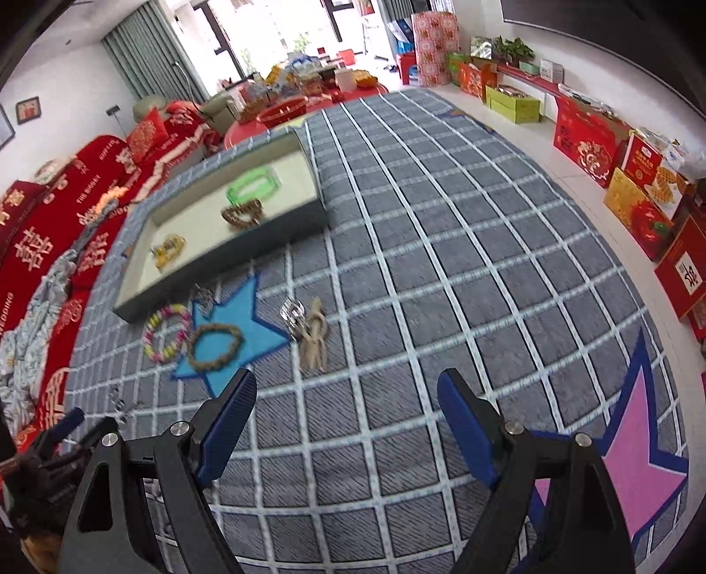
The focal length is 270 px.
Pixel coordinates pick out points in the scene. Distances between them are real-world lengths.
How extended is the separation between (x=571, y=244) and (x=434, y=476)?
0.686 ft

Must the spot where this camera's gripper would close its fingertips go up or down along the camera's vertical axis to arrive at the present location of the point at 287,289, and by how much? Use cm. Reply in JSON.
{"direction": "up", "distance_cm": 4.7}

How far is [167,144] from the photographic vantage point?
1.384 meters

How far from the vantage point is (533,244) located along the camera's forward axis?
18.1cm

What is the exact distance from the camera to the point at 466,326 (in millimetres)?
166

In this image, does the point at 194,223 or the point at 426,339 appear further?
the point at 194,223

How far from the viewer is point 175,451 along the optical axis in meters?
0.059

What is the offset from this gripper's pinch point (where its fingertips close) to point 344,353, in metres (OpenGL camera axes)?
(-0.002, 0.002, -0.052)

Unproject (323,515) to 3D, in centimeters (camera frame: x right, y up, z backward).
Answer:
(-1.3, -12.8, -12.6)

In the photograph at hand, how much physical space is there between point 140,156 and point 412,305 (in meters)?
2.444

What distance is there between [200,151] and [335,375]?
2354mm

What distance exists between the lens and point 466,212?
21.6 cm

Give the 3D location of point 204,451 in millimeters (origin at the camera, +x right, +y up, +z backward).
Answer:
(-41, -44, -63)

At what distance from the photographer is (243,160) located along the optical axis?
1.155 ft

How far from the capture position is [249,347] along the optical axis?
20.4cm

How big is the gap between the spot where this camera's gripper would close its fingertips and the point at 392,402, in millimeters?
45

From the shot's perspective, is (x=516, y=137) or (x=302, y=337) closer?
(x=302, y=337)

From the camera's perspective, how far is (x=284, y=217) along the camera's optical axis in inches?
8.93

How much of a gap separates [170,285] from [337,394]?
8.33 inches

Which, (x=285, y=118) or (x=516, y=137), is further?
(x=516, y=137)

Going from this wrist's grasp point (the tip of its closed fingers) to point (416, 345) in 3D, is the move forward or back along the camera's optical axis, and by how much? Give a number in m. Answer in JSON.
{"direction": "forward", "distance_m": 0.041}

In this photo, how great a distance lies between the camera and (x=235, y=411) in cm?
8.9

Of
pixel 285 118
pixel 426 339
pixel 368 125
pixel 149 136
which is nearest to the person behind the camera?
pixel 426 339

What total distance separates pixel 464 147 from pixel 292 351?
0.297 metres

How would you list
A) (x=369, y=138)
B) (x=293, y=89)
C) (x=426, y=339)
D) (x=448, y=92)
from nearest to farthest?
(x=426, y=339) < (x=369, y=138) < (x=293, y=89) < (x=448, y=92)

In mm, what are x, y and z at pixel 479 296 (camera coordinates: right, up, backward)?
(94, 3, -174)

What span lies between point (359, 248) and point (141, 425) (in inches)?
10.74
